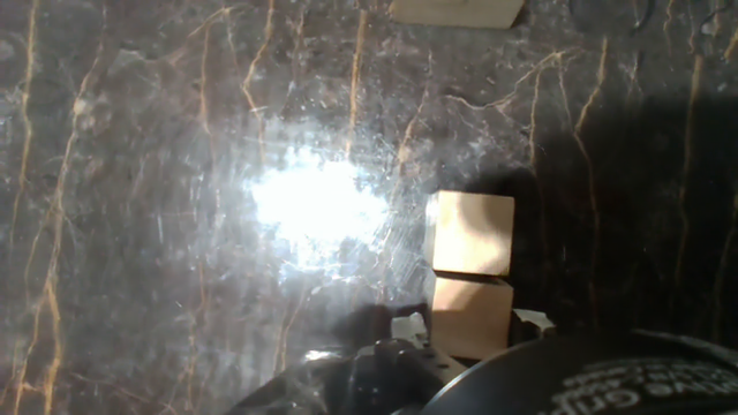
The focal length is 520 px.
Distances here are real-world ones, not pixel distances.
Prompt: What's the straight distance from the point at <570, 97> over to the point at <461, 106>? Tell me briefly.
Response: About 0.047 meters, straight-line.

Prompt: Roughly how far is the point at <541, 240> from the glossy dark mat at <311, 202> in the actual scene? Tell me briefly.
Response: About 0.103 meters.

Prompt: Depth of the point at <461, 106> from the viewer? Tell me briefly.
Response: I'd say 0.231 meters.

